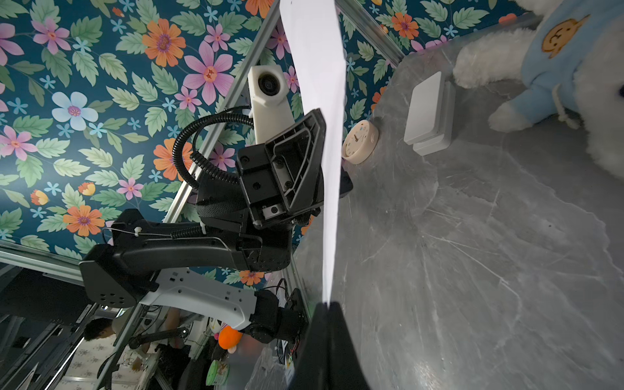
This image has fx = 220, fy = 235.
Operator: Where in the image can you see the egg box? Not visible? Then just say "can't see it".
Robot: can't see it
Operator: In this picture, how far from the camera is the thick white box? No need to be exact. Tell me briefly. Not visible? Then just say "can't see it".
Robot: I'd say 0.42 meters.
